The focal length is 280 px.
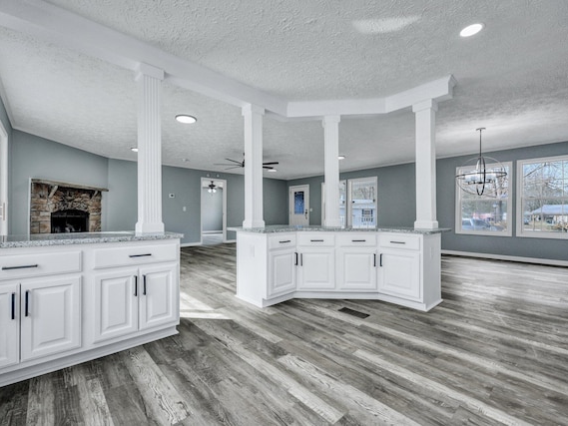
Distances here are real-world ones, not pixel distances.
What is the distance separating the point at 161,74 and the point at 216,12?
0.79m

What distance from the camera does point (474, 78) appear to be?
309 centimetres

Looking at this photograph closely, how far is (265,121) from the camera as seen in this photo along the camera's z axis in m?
4.24

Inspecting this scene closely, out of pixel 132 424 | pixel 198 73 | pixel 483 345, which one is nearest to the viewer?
pixel 132 424

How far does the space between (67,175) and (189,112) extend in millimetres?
3437

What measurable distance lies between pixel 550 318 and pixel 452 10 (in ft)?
9.62

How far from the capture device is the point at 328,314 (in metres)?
2.89

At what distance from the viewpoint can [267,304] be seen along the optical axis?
3111mm

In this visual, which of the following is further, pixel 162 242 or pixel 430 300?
pixel 430 300

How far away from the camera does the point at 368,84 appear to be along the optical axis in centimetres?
322

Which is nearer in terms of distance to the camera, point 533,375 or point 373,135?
point 533,375

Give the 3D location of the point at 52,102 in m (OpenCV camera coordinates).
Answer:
(-2.92, -1.39, 3.39)

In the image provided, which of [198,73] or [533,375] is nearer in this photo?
[533,375]

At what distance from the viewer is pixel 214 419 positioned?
4.56 ft

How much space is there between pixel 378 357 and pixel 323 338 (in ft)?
1.48

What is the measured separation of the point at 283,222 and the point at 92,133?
7436 mm

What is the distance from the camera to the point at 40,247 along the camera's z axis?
5.54 feet

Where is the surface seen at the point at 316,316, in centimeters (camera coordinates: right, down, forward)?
(32, 104, 282)

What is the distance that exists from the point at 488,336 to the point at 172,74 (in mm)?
3591

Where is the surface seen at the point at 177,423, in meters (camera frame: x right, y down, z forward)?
(-0.53, 1.03, 1.35)

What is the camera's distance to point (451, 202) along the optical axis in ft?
23.1

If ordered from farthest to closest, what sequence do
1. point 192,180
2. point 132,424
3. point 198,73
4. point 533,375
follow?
1. point 192,180
2. point 198,73
3. point 533,375
4. point 132,424

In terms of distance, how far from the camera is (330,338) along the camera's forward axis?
233 cm
